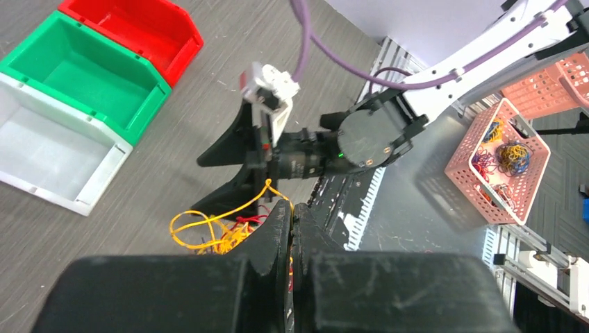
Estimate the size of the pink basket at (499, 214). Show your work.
Real span ≈ 23.7 cm
Edges: (469, 128), (533, 200)
Span in the image = sqrt((533 - 469)^2 + (200 - 128)^2) = 96 px
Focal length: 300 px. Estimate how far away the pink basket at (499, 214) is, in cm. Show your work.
Distance = focal length * real span / span in the image = 300 * 23.7 / 96 = 74.1 cm
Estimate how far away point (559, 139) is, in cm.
258.3
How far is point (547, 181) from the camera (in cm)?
234.5
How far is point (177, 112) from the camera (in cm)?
54.2
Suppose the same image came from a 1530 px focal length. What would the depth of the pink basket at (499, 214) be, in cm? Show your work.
Distance = focal length * real span / span in the image = 1530 * 23.7 / 96 = 377.7 cm
